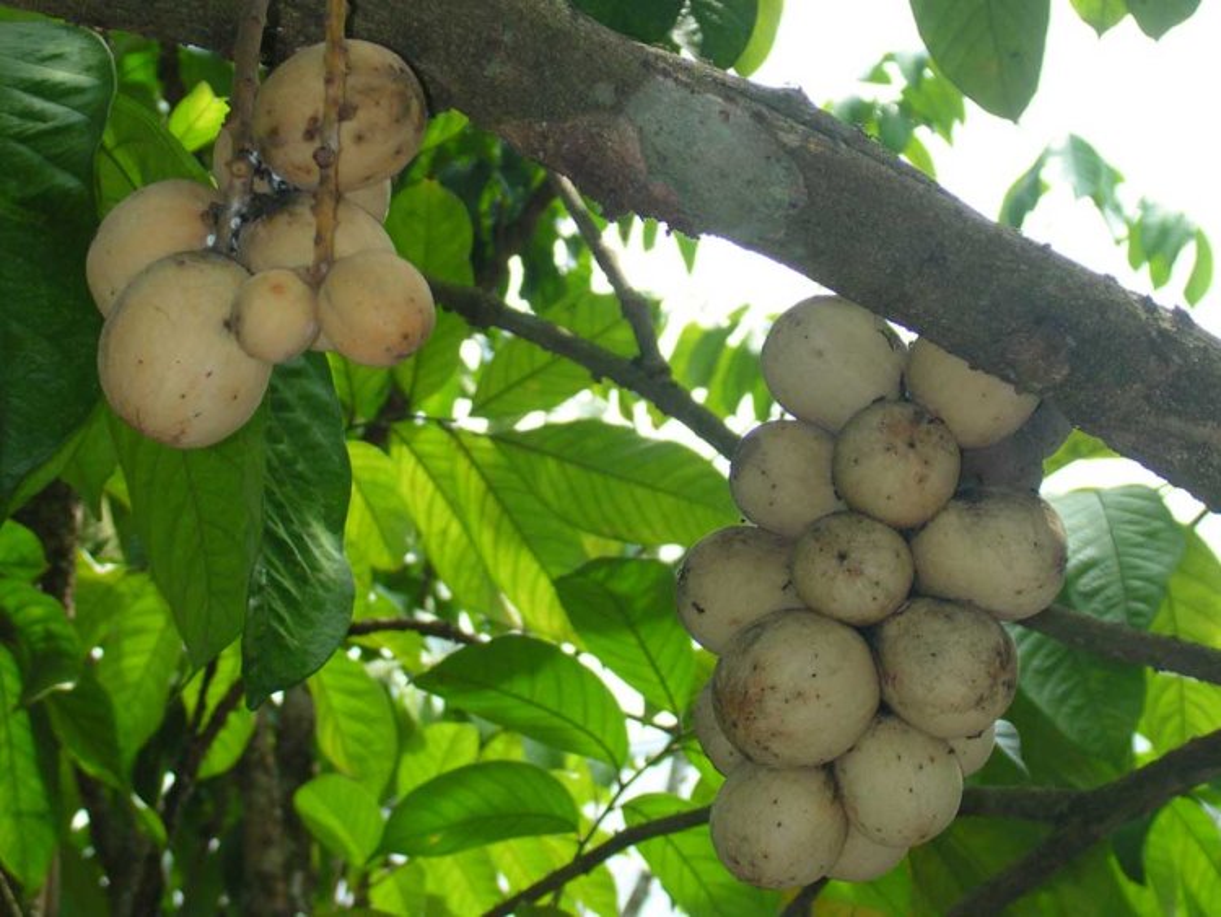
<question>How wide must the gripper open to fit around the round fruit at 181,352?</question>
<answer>~3.8 centimetres</answer>
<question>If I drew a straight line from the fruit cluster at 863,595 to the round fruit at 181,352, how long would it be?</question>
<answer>~18.4 centimetres</answer>
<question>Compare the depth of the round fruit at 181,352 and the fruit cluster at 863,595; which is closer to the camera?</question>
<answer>The round fruit</answer>
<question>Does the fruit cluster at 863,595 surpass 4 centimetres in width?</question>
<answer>Yep</answer>
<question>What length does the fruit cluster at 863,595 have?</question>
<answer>~13.8 centimetres</answer>
